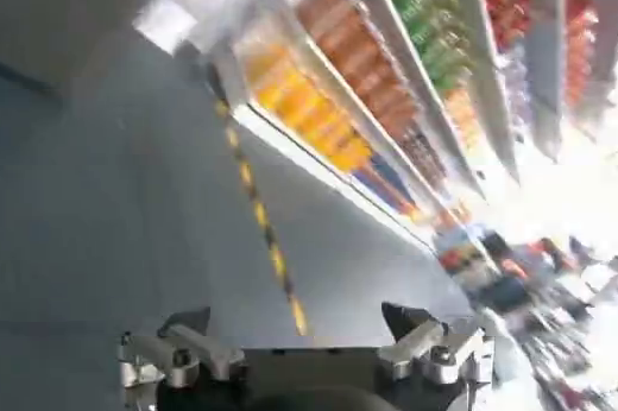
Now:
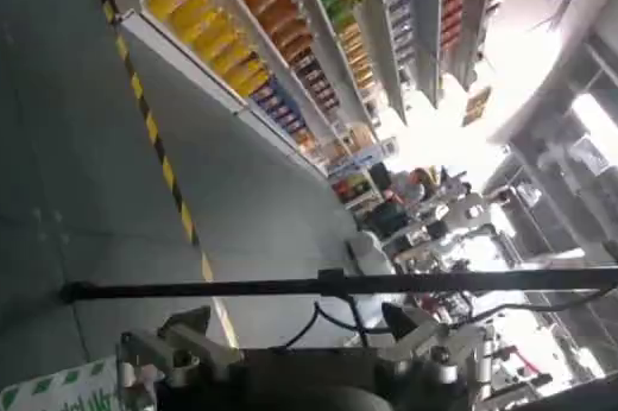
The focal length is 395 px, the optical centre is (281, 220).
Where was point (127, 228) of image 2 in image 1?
[240, 326]
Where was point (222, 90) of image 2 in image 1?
[325, 170]
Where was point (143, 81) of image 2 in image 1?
[252, 168]
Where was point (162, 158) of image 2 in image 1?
[270, 245]
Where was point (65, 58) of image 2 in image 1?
[184, 154]
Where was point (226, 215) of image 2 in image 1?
[336, 301]
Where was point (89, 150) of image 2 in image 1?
[203, 243]
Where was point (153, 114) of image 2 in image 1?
[262, 199]
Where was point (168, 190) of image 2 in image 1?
[276, 277]
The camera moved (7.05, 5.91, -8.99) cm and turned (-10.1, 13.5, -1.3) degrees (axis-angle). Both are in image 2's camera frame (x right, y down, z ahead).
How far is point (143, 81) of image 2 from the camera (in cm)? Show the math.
In image 1: (252, 168)
Lens distortion: small
Corrected for the turn = (252, 168) rotated by (10.1, -13.5, 1.3) degrees = (154, 88)
Shift in x = 154 - 143 = 11 px
Pixels from centre = 154 - 281 = -127 px
Depth = (focal length * move right - pixels from centre * move ahead) / shift = (395 * 7.05 - (-127) * (-8.99)) / 11 = (2784.75 - 1141.73) / 11 = 1643.02 / 11 = 149.4 cm
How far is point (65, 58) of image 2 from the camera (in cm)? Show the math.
In image 1: (184, 154)
Lens distortion: small
Corrected for the turn = (184, 154) rotated by (10.1, -13.5, 1.3) degrees = (72, 65)
Shift in x = 72 - 65 = 7 px, too small to triangulate
Estimated depth: about 107.8 cm
